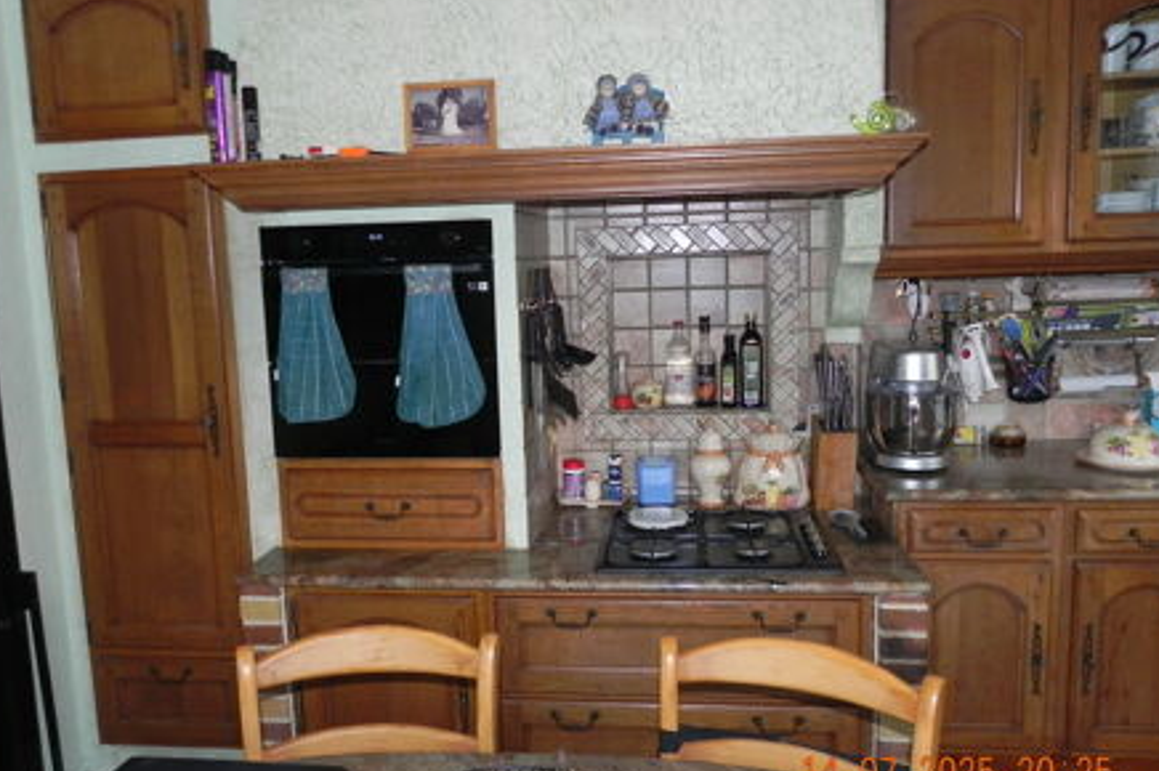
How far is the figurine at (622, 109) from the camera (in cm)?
232.9
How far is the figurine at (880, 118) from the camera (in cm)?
217.8
